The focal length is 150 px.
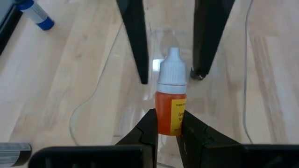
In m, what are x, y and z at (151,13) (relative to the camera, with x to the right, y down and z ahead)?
(0.003, -0.152, 0.318)

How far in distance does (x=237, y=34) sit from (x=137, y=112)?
0.224 metres

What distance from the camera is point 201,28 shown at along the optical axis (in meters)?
0.074

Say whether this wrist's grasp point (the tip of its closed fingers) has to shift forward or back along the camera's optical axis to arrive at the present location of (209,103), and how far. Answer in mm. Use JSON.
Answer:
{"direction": "forward", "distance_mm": 122}

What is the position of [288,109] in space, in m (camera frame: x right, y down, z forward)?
(0.196, 0.034, 0.213)

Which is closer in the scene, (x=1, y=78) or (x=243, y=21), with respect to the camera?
(x=243, y=21)

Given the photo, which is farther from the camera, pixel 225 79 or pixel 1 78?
pixel 1 78

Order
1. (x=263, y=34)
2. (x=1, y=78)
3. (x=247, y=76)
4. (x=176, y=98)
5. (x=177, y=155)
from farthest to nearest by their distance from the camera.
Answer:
1. (x=1, y=78)
2. (x=263, y=34)
3. (x=247, y=76)
4. (x=177, y=155)
5. (x=176, y=98)

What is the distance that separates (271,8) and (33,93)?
18.94 inches

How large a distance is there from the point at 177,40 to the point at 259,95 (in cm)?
16.2

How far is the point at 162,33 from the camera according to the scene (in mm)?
295

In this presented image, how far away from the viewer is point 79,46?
315mm

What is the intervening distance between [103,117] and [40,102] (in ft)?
0.436

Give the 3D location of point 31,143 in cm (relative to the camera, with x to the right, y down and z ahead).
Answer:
(-20.1, 9.9, 25.3)

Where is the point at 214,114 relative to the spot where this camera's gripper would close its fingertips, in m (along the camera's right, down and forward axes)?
(0.085, 0.024, 0.115)

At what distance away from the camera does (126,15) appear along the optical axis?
7.2 centimetres

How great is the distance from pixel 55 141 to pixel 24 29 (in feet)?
0.965

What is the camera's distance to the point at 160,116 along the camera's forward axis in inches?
3.43

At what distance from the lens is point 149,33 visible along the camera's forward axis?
11.81 inches

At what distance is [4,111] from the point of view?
28.9 centimetres

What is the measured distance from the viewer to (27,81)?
30.1 centimetres

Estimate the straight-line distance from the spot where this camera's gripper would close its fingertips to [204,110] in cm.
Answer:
14.1

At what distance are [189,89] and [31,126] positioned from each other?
285 millimetres

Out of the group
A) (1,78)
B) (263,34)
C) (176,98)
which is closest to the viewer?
(176,98)

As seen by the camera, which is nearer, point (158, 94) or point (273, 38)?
point (158, 94)

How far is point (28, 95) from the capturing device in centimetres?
29.0

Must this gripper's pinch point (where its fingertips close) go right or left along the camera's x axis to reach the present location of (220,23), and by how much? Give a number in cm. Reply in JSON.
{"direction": "right", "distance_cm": 2.3}
